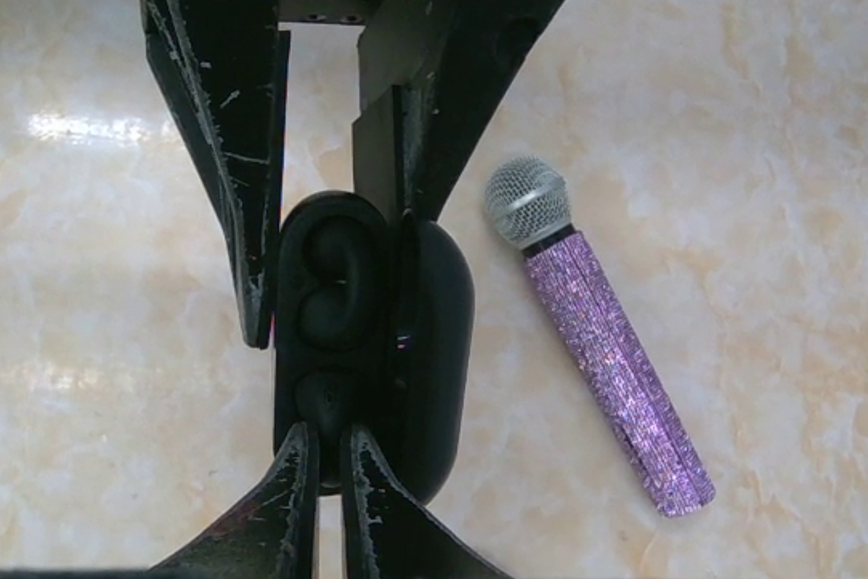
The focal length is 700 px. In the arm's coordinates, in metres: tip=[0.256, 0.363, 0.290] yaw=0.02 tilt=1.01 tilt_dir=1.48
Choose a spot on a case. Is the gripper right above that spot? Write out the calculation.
Case: at (331, 331)
Where the gripper would land: (265, 434)
Offset right in the picture: about -0.004 m
Offset up in the picture: about 0.021 m
Picture right, in the arm's axes = (cos(yaw), sin(yaw)) = (cos(0.02), sin(0.02)) = (1.000, 0.020)
Picture up, in the arm's axes = (-sin(yaw), cos(yaw)) = (-0.020, 1.000)
Move = offset right * picture right + offset up * picture up = -0.004 * (1.000, 0.020) + 0.021 * (-0.020, 1.000) = (-0.004, 0.021) m
New position = tip + move = (0.256, 0.363) + (-0.004, 0.021) = (0.252, 0.384) m
Distance to move = sqrt((-0.004)^2 + 0.021^2) = 0.021 m
Lined up (within 0.02 m)? 0.021 >= 0.02, so no
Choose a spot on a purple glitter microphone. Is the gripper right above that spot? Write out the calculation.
Purple glitter microphone: at (596, 331)
Where the gripper would land: (265, 434)
Offset right in the picture: about 0.192 m
Offset up in the picture: about 0.062 m
Picture right, in the arm's axes = (cos(yaw), sin(yaw)) = (cos(0.02), sin(0.02)) = (1.000, 0.020)
Picture up, in the arm's axes = (-sin(yaw), cos(yaw)) = (-0.020, 1.000)
Move = offset right * picture right + offset up * picture up = 0.192 * (1.000, 0.020) + 0.062 * (-0.020, 1.000) = (0.191, 0.066) m
New position = tip + move = (0.256, 0.363) + (0.191, 0.066) = (0.447, 0.429) m
Distance to move = sqrt(0.191^2 + 0.066^2) = 0.202 m
Lined up (within 0.02 m)? 0.202 >= 0.02, so no
